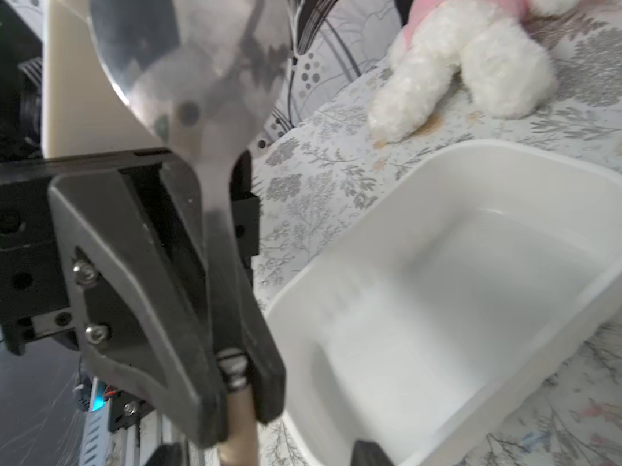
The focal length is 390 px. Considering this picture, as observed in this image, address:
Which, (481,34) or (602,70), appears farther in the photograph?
(481,34)

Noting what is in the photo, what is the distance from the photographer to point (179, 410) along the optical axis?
0.277 ft

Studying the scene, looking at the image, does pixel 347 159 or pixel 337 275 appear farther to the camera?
pixel 347 159

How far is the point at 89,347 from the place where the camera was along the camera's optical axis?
0.389 ft

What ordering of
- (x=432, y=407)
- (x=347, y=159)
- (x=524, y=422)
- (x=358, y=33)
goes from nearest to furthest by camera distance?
1. (x=524, y=422)
2. (x=432, y=407)
3. (x=347, y=159)
4. (x=358, y=33)

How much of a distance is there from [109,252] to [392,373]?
0.254 meters

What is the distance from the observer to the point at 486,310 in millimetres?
300

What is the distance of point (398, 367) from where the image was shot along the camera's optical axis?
0.995ft

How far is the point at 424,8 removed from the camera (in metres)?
0.472

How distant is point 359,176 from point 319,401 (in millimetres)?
263

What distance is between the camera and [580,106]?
0.386 metres

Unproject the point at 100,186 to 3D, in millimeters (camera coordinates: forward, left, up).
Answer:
(106, 61, 13)

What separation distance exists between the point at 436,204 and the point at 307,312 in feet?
0.474

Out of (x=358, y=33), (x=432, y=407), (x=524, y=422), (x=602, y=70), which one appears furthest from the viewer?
(x=358, y=33)

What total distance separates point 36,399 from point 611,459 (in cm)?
63.9

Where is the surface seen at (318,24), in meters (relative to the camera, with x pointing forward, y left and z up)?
(0.663, -0.008, 0.324)

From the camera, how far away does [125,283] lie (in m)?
0.092

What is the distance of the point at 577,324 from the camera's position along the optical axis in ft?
0.737

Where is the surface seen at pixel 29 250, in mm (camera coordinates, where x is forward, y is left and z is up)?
(116, 92, -5)

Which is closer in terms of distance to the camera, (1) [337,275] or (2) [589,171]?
(2) [589,171]

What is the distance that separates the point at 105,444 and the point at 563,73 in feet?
1.952

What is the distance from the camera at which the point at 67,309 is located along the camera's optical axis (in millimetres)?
132

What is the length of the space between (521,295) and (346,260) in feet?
0.421
